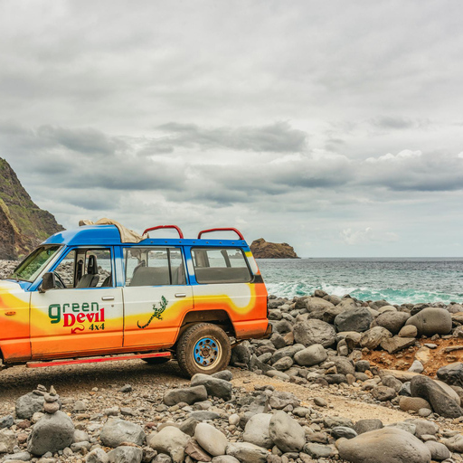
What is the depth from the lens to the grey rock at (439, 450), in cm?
499.6
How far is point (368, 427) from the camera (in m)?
5.590
